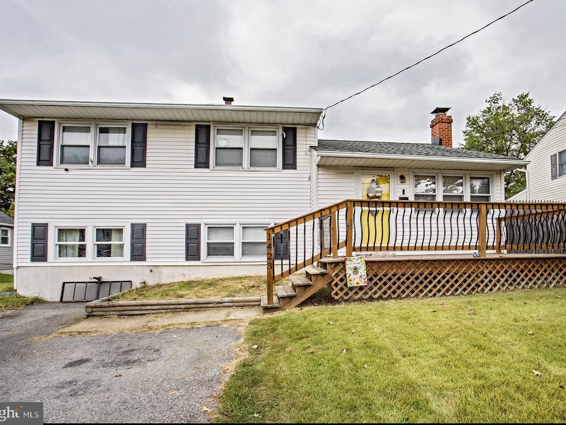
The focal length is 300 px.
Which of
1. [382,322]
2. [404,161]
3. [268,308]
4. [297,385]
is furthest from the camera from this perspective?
[404,161]

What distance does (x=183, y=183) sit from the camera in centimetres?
893

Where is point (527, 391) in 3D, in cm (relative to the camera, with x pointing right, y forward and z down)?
(172, 206, 126)

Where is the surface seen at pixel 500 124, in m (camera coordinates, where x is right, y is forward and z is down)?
(17.75, 23.95, -7.21)

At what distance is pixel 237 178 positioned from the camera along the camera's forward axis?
29.4 ft

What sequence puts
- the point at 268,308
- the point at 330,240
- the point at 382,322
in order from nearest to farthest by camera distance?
the point at 382,322, the point at 268,308, the point at 330,240

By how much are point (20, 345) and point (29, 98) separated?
22.2 feet

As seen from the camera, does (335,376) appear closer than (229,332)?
Yes

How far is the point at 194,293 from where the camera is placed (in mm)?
7069

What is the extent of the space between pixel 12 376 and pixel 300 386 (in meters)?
3.03

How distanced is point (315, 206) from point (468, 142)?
23.9 meters

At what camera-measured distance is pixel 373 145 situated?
9.80 meters

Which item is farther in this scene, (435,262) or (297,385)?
(435,262)

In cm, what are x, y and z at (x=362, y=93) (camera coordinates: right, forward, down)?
(247, 923, -369)

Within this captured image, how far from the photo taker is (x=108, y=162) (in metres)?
8.98

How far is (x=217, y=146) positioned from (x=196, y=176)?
3.56ft

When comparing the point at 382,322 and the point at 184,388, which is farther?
the point at 382,322

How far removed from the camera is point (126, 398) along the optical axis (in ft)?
8.23

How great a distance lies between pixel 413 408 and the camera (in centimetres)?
199

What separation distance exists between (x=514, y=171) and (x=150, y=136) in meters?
28.0

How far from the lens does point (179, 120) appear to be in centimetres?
890

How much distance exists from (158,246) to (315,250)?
4536 mm

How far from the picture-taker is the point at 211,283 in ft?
26.4
